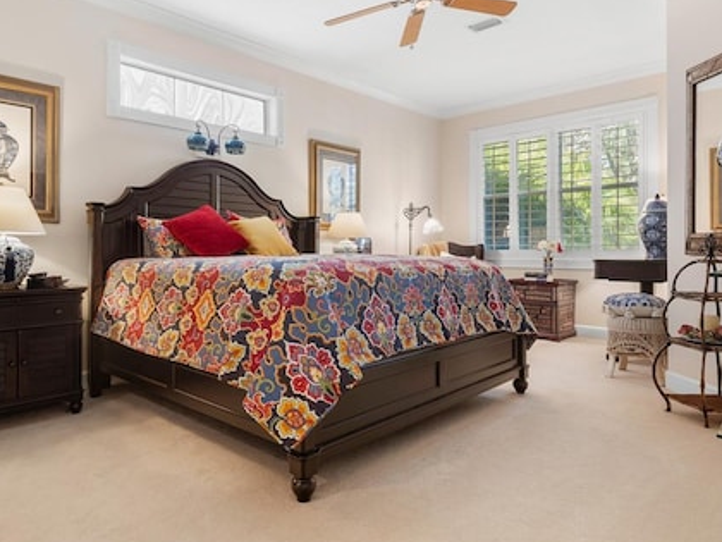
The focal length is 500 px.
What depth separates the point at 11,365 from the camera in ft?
8.61

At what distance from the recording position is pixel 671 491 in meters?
2.21

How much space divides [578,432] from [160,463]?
7.10 ft

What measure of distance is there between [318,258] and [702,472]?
193 cm

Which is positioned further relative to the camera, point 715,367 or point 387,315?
point 715,367

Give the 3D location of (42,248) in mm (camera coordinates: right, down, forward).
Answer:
(-2172, -152, 3202)

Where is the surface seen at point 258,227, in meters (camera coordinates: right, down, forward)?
(-0.80, -0.34, 3.80)

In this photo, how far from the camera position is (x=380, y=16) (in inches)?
158

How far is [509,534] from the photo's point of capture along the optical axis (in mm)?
1848

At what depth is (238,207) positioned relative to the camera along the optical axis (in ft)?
14.2

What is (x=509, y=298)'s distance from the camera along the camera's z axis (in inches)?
134

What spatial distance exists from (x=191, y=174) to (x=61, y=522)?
9.20 ft

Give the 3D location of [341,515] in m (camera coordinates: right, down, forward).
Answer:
(-0.08, 0.91, 1.93)

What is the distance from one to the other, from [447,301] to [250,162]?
102 inches

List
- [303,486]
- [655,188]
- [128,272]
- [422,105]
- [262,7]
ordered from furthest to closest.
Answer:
[422,105] > [655,188] > [262,7] > [128,272] > [303,486]

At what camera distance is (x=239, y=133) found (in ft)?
14.6

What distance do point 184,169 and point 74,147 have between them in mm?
832

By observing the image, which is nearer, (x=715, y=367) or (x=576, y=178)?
(x=715, y=367)

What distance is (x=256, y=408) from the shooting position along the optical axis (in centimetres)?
203

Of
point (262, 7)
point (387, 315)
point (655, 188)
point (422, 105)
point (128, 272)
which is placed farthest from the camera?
point (422, 105)

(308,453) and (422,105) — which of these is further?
(422,105)

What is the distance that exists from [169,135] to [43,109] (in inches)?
38.5

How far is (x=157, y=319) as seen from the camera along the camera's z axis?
274 centimetres
